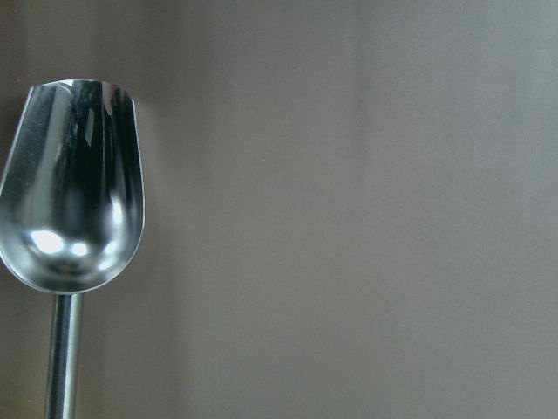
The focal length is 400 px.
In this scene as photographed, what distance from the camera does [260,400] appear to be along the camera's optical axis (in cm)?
33.5

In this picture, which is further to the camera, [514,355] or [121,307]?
[514,355]

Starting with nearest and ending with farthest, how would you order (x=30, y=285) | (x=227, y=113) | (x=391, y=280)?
1. (x=30, y=285)
2. (x=227, y=113)
3. (x=391, y=280)

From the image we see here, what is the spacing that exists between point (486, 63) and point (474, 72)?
0.012 meters

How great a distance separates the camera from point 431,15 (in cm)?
29.8

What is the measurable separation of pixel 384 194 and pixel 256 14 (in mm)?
164

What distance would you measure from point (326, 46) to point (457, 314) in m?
0.240

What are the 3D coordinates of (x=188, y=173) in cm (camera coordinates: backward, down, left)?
(-30.2, -2.6, 6.9)

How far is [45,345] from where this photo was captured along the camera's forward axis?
12.35 inches

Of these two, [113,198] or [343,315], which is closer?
[113,198]

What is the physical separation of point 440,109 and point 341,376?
0.230m

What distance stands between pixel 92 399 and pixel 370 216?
0.267 metres

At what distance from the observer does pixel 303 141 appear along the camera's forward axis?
305mm

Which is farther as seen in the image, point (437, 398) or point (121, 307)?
point (437, 398)

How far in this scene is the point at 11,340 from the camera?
0.311m

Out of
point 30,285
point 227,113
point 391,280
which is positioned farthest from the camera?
point 391,280

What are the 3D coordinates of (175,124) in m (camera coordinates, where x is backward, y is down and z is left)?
(-0.296, -0.062, 0.077)

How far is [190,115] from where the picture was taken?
29.6cm

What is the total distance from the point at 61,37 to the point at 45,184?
0.105m

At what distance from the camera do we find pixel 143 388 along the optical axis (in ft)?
1.068

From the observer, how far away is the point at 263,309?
323 mm

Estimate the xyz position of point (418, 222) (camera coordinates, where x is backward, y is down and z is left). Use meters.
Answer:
(-0.322, 0.011, -0.111)

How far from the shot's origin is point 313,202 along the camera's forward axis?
0.313 metres
